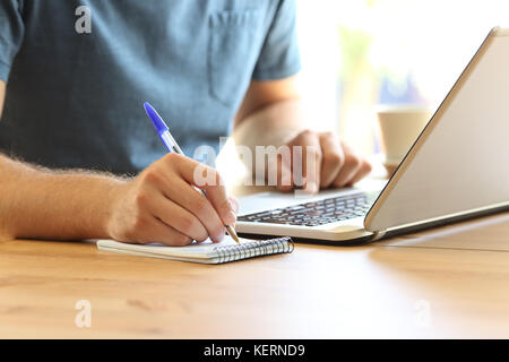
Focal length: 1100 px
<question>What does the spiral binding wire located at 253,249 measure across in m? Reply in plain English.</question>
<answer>Best guess: 0.011 m.</answer>
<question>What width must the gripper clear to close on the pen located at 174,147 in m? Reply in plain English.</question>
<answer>The pen located at 174,147: about 0.009 m.</answer>
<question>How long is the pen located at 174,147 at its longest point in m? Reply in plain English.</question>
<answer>Best guess, 0.146 m.</answer>
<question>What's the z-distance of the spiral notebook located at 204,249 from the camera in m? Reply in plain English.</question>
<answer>That's 0.871 m.</answer>
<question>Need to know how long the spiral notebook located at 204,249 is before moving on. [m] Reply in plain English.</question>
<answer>It's 0.152 m long.</answer>
